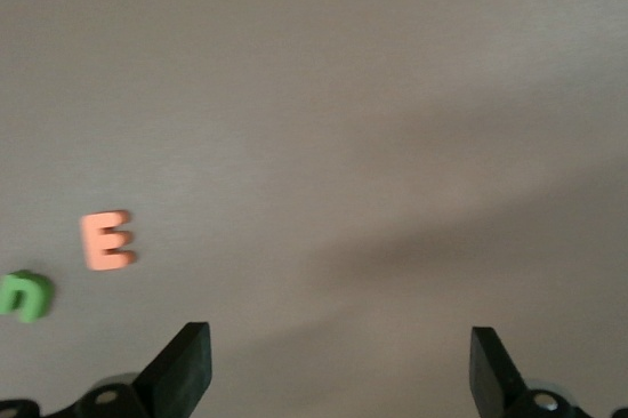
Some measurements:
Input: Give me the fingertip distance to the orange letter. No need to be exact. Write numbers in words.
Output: six inches
